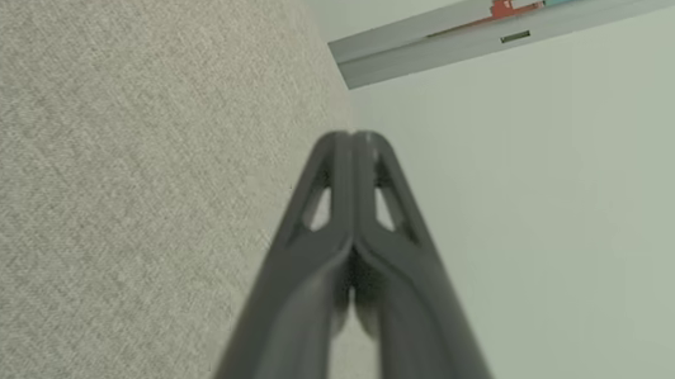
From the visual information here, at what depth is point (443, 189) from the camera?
89.4cm

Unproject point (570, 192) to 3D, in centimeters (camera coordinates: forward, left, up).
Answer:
(86.0, -32.2, -0.1)

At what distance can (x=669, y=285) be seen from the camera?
36.60 inches

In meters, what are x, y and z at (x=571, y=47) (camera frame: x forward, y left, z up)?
(0.733, -0.284, 0.173)

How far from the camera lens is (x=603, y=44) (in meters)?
0.725

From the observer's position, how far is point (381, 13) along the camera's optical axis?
2.440ft

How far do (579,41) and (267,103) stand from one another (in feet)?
1.773

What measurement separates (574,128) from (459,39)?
0.194 metres

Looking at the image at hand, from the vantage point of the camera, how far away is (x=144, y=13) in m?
0.240

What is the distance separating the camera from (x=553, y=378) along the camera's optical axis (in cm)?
109.3

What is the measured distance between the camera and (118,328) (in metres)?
0.204

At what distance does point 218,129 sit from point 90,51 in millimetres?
74

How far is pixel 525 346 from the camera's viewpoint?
1.056 meters

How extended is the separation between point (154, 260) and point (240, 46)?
0.130 m

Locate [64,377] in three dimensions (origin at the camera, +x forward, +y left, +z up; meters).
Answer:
(0.185, 0.079, -0.054)

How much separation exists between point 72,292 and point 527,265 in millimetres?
850

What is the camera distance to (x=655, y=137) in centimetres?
78.8
